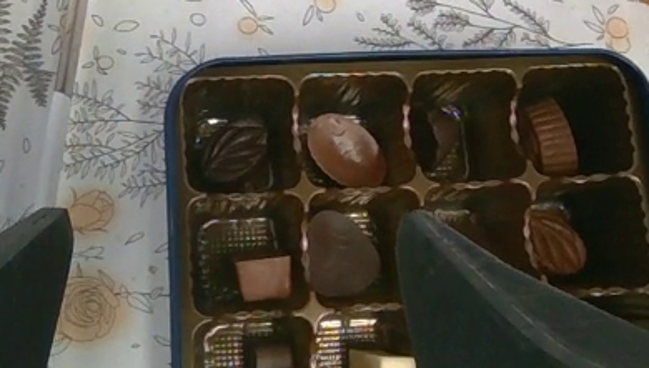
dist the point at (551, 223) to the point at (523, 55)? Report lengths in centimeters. 7 cm.
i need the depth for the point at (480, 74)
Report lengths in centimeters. 27 cm.
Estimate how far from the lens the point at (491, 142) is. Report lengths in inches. 11 in.
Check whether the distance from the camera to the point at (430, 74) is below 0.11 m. No.
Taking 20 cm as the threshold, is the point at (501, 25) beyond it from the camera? Yes.
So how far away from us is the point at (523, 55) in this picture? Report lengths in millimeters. 276 mm.
